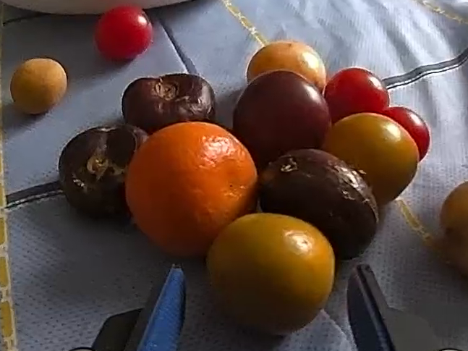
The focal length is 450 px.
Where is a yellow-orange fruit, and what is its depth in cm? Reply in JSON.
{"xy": [272, 273], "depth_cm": 11.5}
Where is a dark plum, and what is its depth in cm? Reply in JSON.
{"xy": [281, 118], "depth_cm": 17.0}
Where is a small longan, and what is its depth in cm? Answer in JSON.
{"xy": [38, 85], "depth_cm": 19.1}
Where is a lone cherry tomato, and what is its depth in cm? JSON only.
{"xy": [124, 32], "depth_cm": 22.2}
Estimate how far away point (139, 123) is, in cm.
18.4
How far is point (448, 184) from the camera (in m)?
0.192
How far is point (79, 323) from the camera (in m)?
0.132
